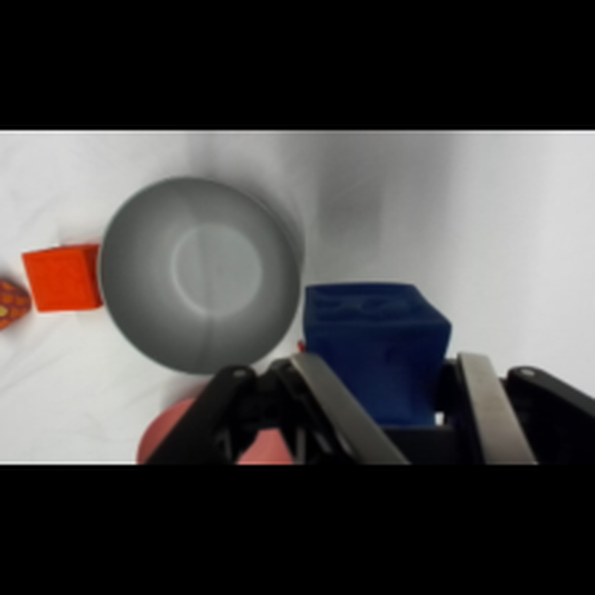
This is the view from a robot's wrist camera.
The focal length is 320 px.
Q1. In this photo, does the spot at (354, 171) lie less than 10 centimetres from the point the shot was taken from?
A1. no

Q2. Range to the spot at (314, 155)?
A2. 29.9 centimetres

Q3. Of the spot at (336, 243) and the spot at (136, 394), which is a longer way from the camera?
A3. the spot at (136, 394)

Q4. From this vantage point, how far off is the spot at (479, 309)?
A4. 33.0 centimetres

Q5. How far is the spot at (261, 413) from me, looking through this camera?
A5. 10.7 centimetres

